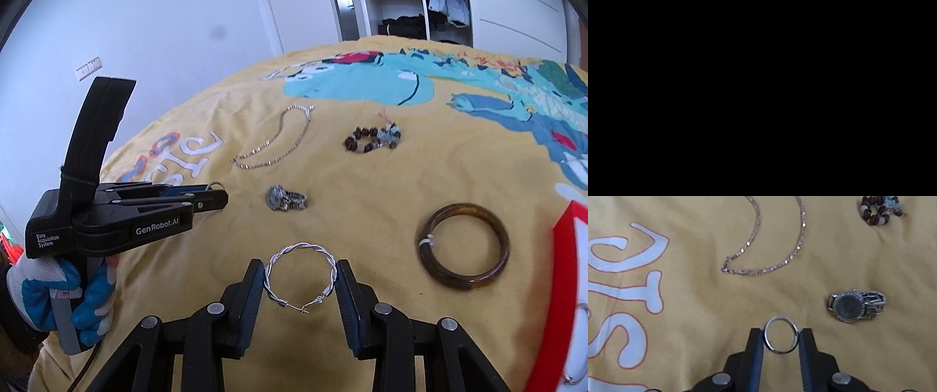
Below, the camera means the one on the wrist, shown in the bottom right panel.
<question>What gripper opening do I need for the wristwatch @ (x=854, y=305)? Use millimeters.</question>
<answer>21 mm</answer>
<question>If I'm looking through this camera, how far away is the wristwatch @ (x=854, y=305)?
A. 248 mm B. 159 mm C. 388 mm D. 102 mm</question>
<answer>B.</answer>
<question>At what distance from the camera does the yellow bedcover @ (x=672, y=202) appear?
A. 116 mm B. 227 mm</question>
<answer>B.</answer>
